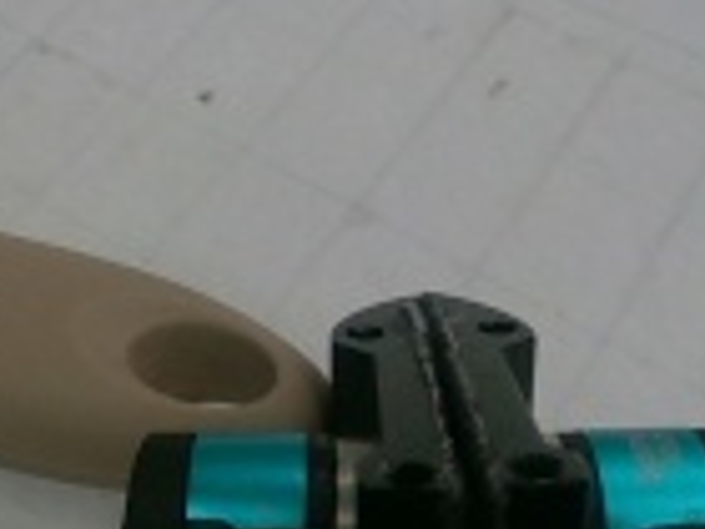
Q: Work out how far point (x=27, y=506) is from the camera's viewpoint. (Unit: cm)
A: 13.1
Q: Which of point (x=511, y=224) and point (x=314, y=460) is the camera farther from?
A: point (x=511, y=224)
Q: What's the range from the camera to point (x=551, y=299) (cm)?
A: 15.2
Q: Estimate how far from the lens point (x=490, y=319) is. (Unit: cm)
A: 10.7
